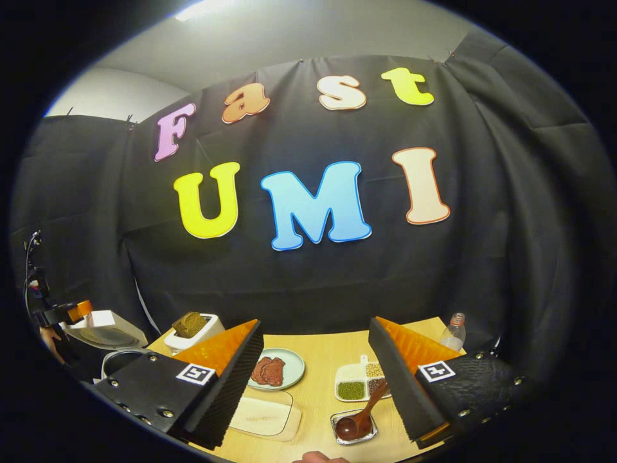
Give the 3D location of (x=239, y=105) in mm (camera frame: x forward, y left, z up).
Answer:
(698, 302, 619)

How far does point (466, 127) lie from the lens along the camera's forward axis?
0.540 metres

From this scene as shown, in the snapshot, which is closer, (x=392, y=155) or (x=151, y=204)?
(x=392, y=155)

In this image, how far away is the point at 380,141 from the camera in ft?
2.106

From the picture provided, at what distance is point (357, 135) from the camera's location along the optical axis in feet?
2.144

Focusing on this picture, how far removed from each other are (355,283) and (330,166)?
0.464 metres

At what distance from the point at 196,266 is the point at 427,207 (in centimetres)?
92.7

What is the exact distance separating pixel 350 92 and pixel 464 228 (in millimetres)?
746

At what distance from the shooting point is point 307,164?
684 millimetres

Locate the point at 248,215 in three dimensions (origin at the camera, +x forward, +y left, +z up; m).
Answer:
(0.720, 0.216, 0.067)

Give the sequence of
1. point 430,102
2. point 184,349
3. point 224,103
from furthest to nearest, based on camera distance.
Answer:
point 224,103 → point 430,102 → point 184,349

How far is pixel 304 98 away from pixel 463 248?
2.959ft

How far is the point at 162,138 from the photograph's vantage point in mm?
717

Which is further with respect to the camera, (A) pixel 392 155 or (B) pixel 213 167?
(B) pixel 213 167

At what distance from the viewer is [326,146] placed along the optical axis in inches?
26.45

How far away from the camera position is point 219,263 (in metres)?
0.748

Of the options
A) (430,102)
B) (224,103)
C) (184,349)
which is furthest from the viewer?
(224,103)

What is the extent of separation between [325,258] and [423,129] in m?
0.673

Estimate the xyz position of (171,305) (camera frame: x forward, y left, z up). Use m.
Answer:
(0.786, 0.672, -0.405)

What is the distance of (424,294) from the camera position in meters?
0.648

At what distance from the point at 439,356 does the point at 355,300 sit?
25.88 inches

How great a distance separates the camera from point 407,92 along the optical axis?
0.603 metres

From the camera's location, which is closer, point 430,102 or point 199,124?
point 430,102
